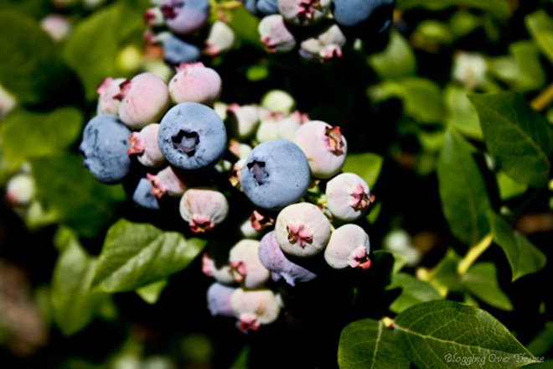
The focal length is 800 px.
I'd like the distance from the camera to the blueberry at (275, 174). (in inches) 6.6 inches.
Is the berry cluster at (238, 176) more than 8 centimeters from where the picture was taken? Yes.
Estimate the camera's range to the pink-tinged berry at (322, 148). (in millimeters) 175 millimeters.
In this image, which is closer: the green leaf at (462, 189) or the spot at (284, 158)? The spot at (284, 158).
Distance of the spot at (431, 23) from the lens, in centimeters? 28.0 centimeters.
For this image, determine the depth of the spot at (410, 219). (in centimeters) 28.4 centimeters.
